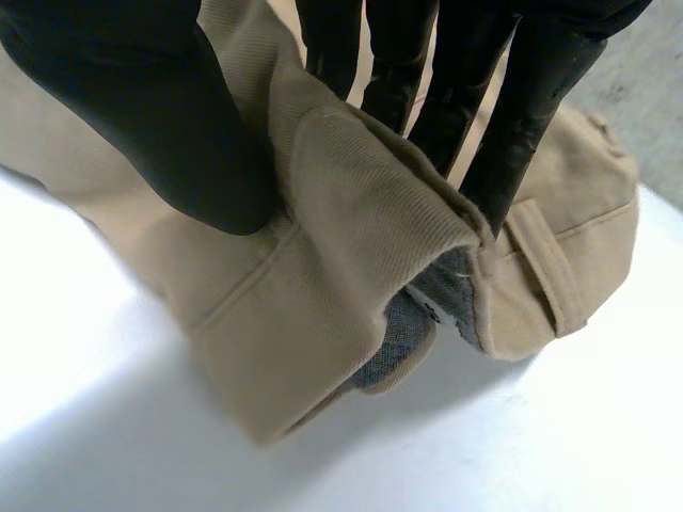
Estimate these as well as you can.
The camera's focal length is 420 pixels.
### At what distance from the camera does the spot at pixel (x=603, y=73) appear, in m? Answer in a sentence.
The camera is separated from the spot at pixel (x=603, y=73) by 0.575 m.

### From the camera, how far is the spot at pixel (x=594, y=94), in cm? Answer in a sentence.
The range from the camera to the spot at pixel (x=594, y=94) is 58.9 cm.

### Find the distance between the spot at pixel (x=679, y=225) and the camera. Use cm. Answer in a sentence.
Relative to the camera, the spot at pixel (x=679, y=225) sits at a depth of 55.4 cm.

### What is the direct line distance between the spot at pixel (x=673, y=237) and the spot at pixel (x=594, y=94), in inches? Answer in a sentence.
The distance separating the spot at pixel (x=673, y=237) and the spot at pixel (x=594, y=94) is roughly 8.7 in.

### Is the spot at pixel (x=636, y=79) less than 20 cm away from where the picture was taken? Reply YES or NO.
NO

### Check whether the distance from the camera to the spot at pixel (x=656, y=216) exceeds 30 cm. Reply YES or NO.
YES

